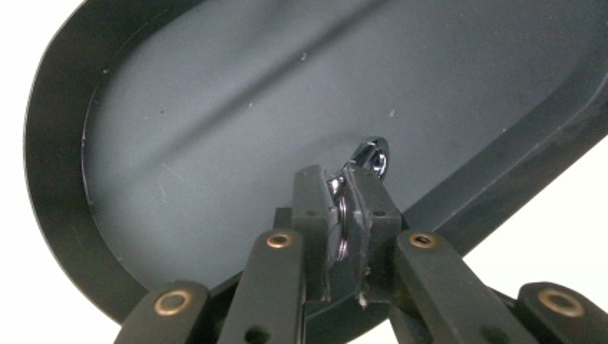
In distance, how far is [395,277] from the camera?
7.7 centimetres

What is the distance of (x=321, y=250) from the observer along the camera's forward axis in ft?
0.26

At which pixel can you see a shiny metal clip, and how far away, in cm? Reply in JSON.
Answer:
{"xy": [367, 159], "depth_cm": 14.2}

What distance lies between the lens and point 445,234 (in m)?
0.14

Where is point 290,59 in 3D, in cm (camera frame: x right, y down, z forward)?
(-0.6, -5.1, 14.2)

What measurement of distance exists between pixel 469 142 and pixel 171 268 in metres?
0.15

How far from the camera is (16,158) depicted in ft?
0.41

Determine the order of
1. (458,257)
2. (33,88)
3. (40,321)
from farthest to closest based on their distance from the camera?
(40,321)
(33,88)
(458,257)

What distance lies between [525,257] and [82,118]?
8.30 inches

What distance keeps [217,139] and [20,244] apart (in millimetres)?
86

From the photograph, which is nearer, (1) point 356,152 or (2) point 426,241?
(2) point 426,241

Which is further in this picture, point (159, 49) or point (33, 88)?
point (159, 49)

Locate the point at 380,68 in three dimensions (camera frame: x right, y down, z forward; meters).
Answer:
(0.037, -0.050, 0.149)

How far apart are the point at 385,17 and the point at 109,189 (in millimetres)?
147

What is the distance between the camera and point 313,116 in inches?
5.59

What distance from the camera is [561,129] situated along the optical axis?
0.16 meters

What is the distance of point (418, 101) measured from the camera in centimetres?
15.0

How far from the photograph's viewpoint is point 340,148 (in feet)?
0.47

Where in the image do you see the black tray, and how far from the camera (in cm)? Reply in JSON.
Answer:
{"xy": [215, 129], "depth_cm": 13.5}
